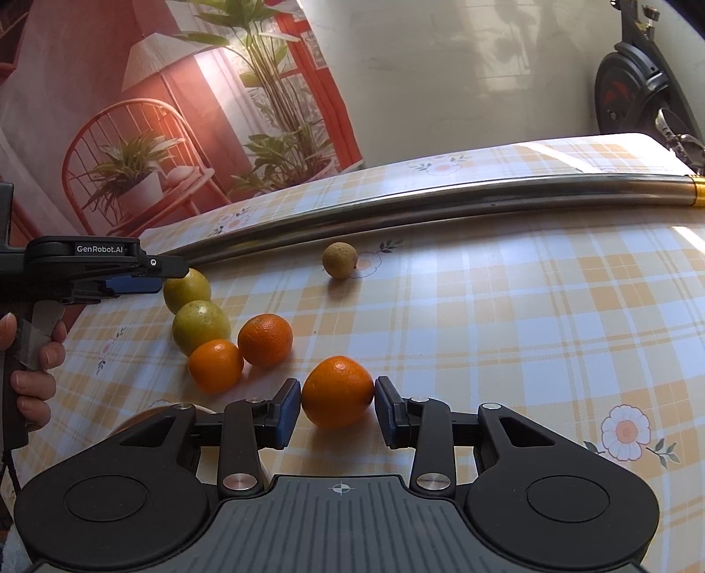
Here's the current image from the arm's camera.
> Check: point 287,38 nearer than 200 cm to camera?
Yes
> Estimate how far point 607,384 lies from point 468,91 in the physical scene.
127.3 cm
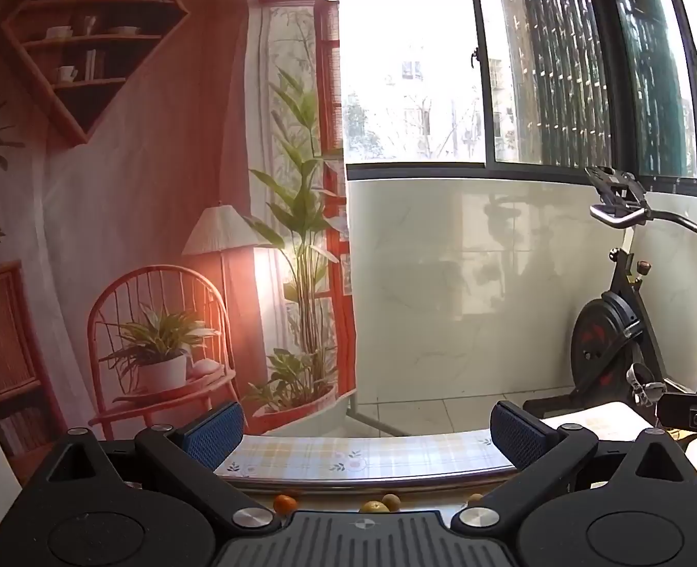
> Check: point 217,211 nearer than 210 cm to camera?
Yes
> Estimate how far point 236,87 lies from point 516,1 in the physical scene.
150.3 cm
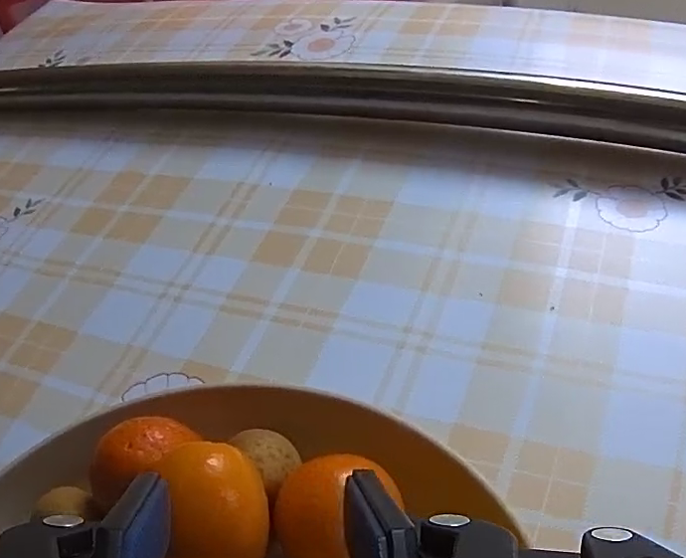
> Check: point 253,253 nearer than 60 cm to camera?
Yes
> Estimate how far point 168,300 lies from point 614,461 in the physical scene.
18.8 cm
